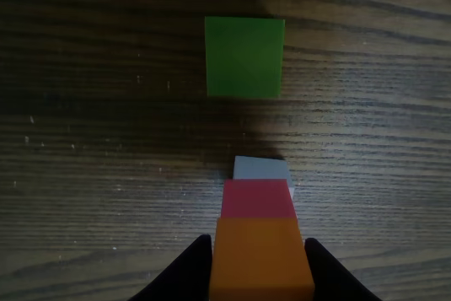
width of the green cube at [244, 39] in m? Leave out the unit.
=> 0.025
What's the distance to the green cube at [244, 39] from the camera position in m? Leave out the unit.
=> 0.088
